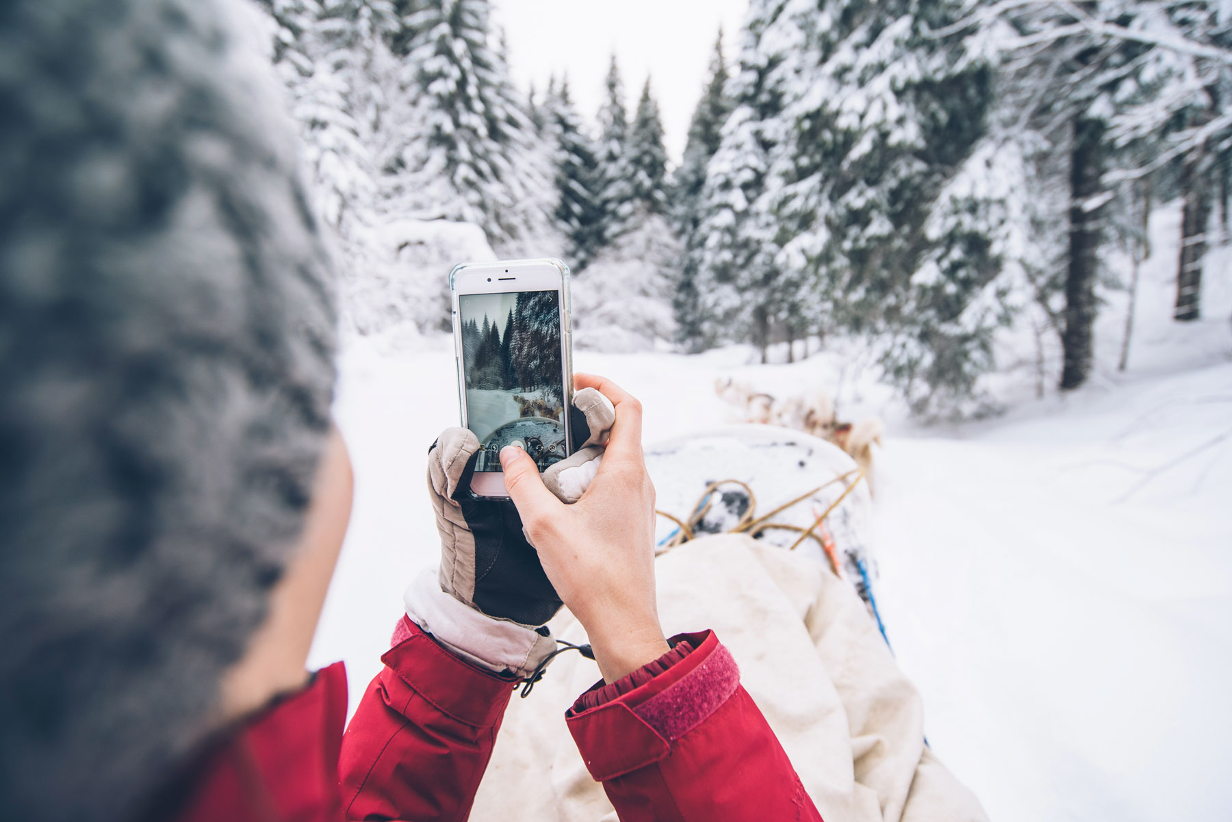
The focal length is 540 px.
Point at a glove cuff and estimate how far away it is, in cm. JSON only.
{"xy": [474, 630], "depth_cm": 33.3}
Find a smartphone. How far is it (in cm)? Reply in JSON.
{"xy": [514, 363], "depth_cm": 37.0}
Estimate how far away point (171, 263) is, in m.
0.124
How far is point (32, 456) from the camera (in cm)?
11.3
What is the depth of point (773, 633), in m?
0.432
